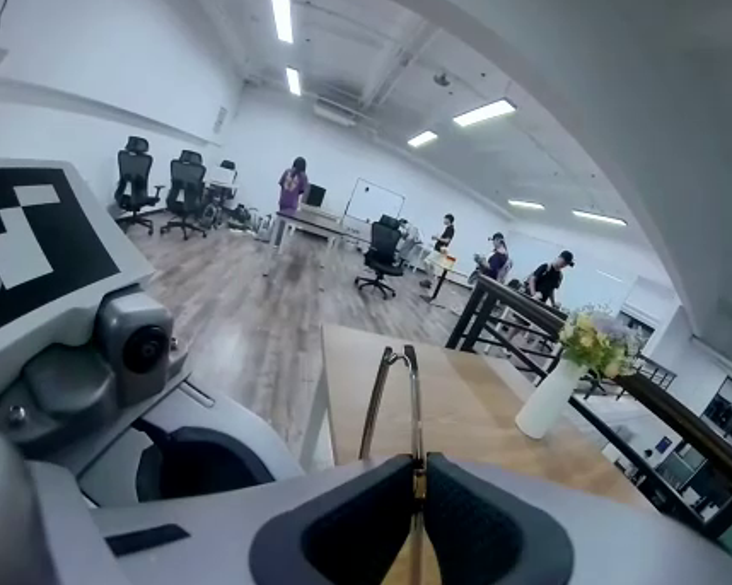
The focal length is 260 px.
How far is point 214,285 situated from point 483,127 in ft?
15.184

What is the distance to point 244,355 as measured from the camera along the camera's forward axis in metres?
1.676

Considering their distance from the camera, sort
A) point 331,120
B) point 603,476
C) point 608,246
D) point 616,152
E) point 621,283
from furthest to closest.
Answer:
point 331,120 > point 608,246 > point 621,283 > point 616,152 > point 603,476

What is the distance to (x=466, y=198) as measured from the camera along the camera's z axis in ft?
17.936

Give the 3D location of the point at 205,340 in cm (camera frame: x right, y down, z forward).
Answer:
(-110.4, 29.5, 166.6)

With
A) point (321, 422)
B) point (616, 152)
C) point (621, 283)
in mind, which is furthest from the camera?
point (621, 283)

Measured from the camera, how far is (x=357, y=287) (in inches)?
153.97

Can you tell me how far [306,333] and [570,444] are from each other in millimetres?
2026

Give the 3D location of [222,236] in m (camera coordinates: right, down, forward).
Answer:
(-2.300, -0.923, 4.037)

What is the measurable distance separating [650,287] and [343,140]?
22.626ft

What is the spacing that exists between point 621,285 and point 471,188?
3.781 m

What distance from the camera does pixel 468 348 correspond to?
142.7 centimetres

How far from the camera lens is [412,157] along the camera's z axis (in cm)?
569.8

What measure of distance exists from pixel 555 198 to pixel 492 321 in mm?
4937

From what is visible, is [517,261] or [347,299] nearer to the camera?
[347,299]

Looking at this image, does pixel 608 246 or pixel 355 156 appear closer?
pixel 608 246

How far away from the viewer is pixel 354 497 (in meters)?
0.065

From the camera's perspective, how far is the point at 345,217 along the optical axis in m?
5.908

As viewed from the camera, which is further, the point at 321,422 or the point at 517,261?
the point at 517,261

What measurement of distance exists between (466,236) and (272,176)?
441.4 cm

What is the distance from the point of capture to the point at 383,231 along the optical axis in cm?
389.5

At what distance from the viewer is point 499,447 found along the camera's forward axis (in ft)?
1.455

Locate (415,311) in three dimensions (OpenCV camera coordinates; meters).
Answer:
(0.738, 0.278, 3.818)
